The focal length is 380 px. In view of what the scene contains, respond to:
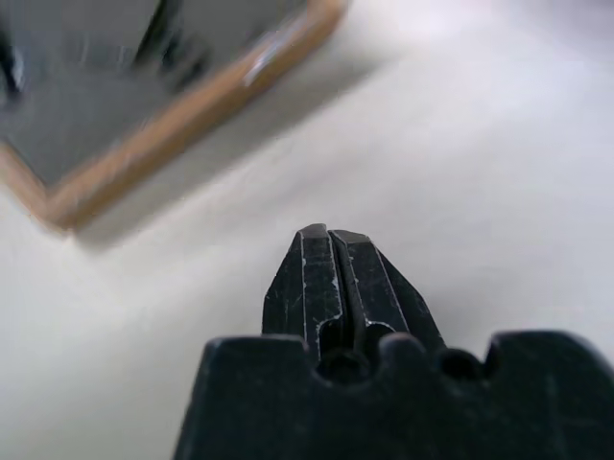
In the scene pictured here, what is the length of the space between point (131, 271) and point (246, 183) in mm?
60

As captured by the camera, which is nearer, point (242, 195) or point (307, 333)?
point (307, 333)

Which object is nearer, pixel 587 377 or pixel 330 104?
pixel 587 377

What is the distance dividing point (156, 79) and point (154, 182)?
4.5 centimetres

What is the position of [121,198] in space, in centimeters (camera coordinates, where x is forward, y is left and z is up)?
(16.5, 7.9, 1.4)

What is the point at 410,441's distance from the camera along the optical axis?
4.6 cm

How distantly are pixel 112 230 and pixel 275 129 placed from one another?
0.087 m

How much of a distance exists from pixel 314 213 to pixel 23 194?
109mm

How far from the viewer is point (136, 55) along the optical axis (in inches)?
5.95

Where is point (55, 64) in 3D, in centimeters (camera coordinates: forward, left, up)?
(14.5, 9.6, 6.4)

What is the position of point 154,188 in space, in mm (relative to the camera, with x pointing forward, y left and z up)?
(170, 66, 19)

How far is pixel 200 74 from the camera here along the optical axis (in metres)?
0.154

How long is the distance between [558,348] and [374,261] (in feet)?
0.111

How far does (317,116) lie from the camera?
186mm

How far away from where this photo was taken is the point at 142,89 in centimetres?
14.9

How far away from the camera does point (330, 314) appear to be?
6.4 centimetres

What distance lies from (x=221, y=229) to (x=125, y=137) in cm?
5.1

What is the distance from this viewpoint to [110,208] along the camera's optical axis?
164mm

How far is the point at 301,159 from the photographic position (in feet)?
0.571

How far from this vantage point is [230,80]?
0.509 feet
